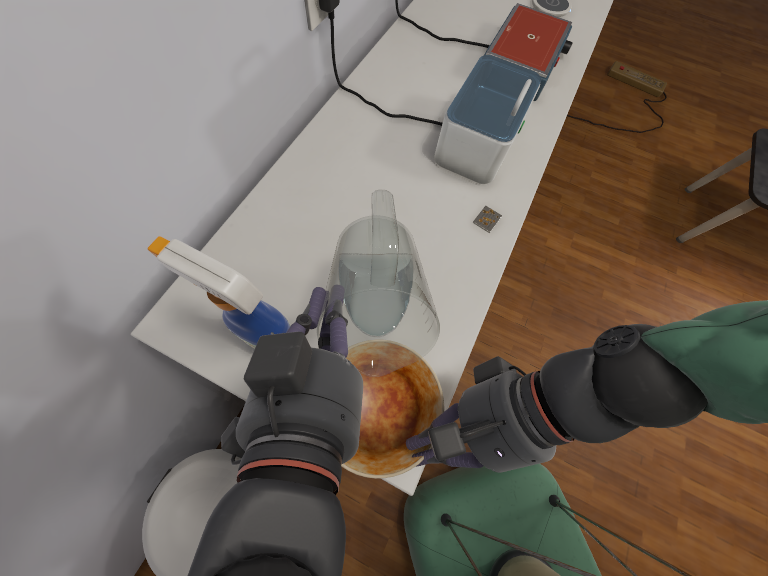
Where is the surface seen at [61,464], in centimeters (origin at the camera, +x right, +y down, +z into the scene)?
(-49.3, 27.0, 51.9)

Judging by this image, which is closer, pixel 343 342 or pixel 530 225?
pixel 343 342

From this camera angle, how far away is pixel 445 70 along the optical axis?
0.746 m

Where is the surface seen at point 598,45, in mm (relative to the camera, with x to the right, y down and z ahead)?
(1269, -1435, 2007)

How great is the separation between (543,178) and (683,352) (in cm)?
157.3

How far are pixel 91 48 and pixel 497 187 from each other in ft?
1.892

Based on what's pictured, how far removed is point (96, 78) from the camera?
0.336m

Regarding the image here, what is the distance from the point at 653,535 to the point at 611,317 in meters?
0.709

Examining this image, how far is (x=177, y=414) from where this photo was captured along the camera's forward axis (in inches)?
30.08

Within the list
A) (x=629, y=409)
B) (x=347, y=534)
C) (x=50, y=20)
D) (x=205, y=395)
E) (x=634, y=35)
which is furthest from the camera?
(x=634, y=35)

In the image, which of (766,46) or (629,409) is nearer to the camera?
(629,409)

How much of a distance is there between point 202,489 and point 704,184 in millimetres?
2190

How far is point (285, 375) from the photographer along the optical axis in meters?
0.199

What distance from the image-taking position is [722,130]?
1782 mm

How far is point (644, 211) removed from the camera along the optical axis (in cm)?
154.1

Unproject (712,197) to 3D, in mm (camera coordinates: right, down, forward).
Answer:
(1547, -426, 1597)

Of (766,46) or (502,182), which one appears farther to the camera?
(766,46)

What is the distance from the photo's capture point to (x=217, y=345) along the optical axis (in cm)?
48.5

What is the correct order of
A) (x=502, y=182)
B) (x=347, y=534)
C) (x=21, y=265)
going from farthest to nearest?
(x=347, y=534), (x=502, y=182), (x=21, y=265)

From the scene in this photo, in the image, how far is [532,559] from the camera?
794 mm

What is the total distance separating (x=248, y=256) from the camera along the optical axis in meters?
0.543

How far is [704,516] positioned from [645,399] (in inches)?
53.29

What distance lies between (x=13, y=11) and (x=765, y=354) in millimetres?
563
